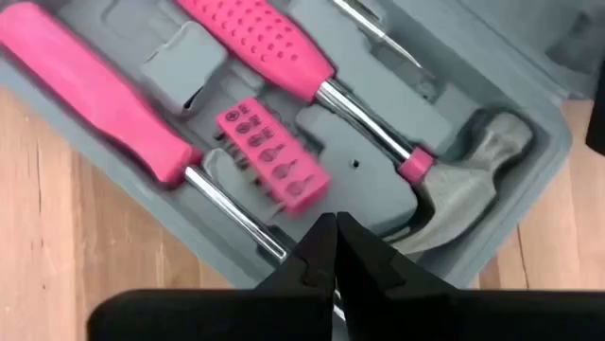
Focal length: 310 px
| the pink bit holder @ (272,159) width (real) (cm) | 1.9 |
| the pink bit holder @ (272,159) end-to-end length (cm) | 4.4 |
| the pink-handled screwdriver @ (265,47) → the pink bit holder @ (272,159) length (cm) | 4.1 |
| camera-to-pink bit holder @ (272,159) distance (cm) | 10.8 |
